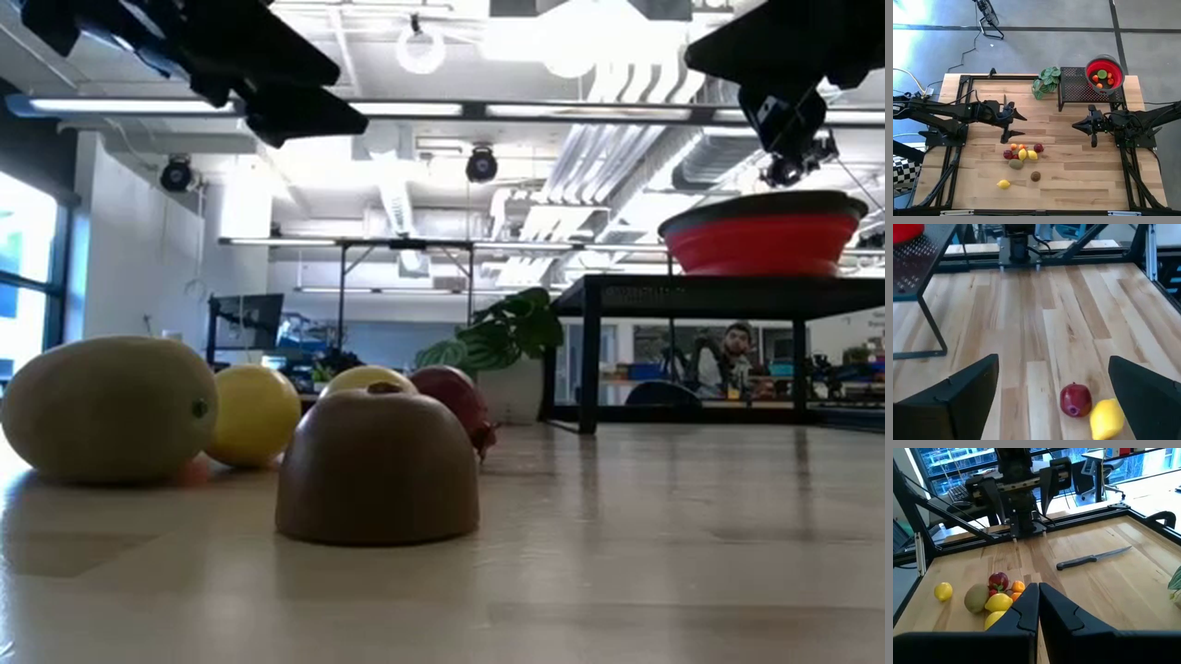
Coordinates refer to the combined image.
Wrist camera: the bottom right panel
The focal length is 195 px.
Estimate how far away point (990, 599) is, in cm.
40.9
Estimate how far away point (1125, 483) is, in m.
3.422
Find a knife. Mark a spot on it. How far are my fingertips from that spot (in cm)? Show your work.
Where the fingertips would meet: at (1040, 588), depth ≈ 10.9 cm
Knife: at (1093, 558), depth ≈ 50.2 cm
Forward = object depth − fingertip depth = 50.2 − 10.9 = 39.3 cm
Right of the fingertips ≈ 17.3 cm
Down from the fingertips ≈ -1.0 cm
Total distance = √(forward² + right² + down²) = √(39.3² + 17.3² + (-1.0)²) = 43.0 cm
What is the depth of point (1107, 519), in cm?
69.4
